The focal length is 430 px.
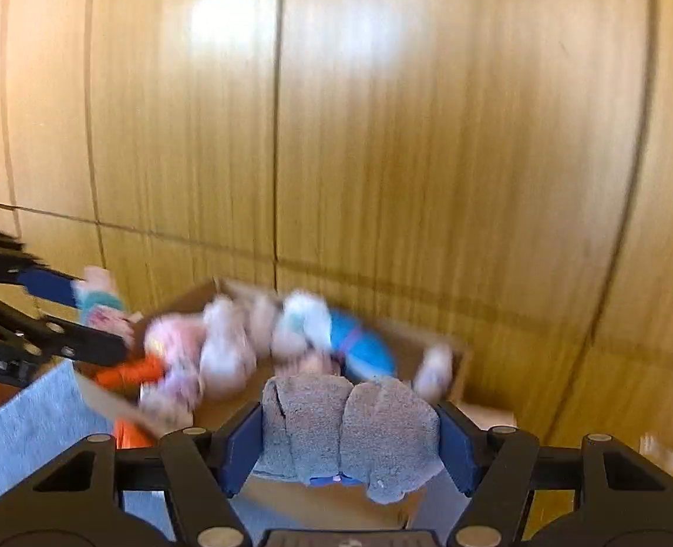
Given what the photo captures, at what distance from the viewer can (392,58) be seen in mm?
334

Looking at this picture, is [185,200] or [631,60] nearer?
[631,60]

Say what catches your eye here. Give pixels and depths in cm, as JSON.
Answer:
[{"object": "box", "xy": [461, 362], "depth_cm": 38.0}, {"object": "blue-grey towel", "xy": [4, 438], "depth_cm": 27.4}]

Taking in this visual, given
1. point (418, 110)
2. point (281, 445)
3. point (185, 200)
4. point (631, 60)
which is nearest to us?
point (281, 445)

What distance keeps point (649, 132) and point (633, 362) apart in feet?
0.663

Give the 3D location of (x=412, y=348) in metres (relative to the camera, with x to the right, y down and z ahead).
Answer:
(0.070, 0.069, 0.397)

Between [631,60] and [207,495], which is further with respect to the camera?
[631,60]

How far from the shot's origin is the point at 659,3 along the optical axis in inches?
8.67

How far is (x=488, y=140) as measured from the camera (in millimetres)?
324

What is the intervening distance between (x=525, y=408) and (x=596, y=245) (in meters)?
0.177

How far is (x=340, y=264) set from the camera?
424mm

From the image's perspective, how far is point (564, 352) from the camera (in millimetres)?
354

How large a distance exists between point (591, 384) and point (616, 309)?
0.081 metres

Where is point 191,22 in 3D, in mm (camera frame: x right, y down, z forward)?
(-155, -270, 393)

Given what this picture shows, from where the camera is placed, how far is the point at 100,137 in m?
0.502

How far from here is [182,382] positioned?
1.021 ft

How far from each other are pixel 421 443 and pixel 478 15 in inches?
12.70

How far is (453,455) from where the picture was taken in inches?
3.92
